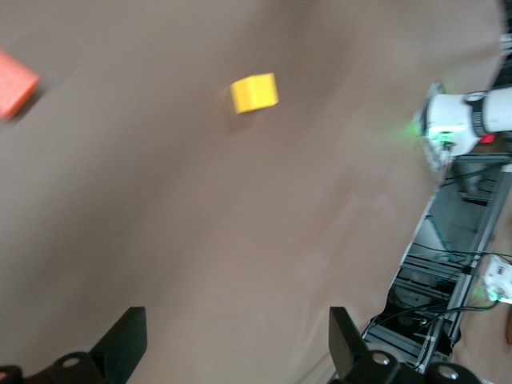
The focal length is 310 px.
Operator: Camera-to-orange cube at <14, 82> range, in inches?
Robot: That's 12.8 in.
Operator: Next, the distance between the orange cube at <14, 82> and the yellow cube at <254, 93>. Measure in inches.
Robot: Somewhere around 12.4 in.
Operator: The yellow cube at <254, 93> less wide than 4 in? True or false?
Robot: True.
